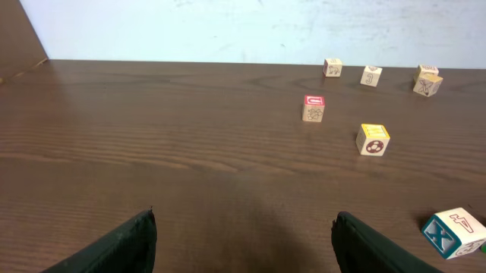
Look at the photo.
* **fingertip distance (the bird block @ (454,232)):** 8.4 in
